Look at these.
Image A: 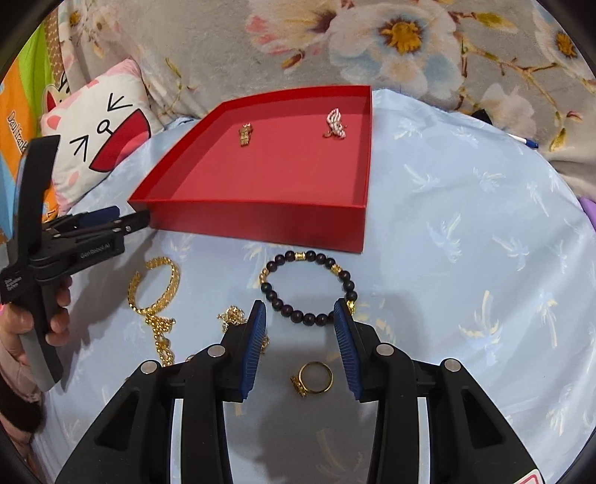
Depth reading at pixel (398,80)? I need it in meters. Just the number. 0.281
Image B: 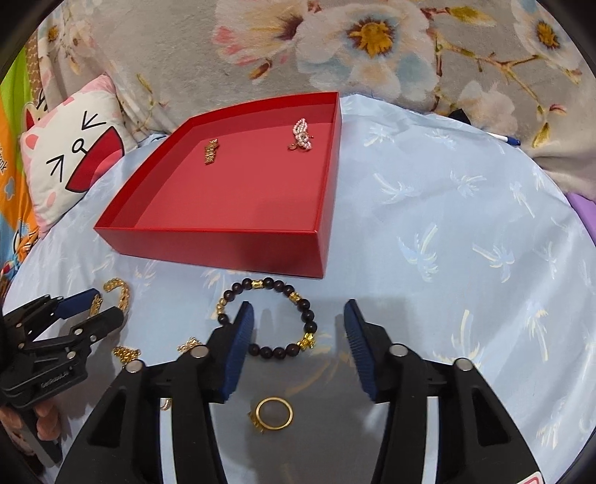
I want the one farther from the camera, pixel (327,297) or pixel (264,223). pixel (264,223)
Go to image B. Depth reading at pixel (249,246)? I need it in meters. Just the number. 0.140
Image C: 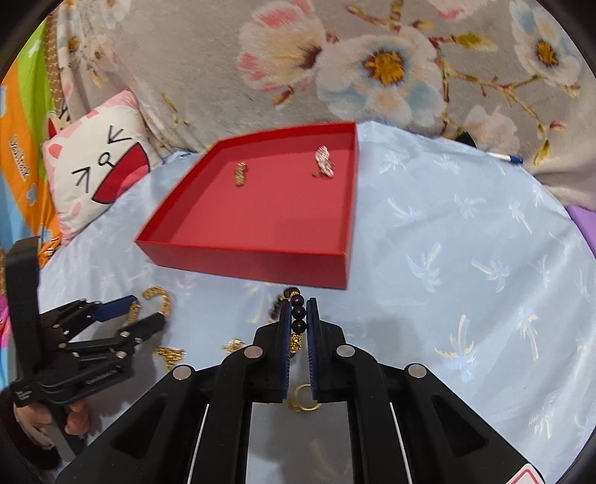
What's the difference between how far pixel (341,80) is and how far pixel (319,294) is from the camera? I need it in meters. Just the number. 0.113
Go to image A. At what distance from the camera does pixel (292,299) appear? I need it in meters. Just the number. 0.156
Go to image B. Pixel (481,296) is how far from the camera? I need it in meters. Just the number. 0.129
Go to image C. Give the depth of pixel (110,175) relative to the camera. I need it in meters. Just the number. 0.407
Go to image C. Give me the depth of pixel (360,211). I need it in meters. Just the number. 0.253
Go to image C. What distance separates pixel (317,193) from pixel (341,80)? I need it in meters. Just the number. 0.223
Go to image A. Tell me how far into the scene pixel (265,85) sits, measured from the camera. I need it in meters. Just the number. 0.376
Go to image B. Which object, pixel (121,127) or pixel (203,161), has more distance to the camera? pixel (121,127)
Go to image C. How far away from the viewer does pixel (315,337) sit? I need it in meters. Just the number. 0.087
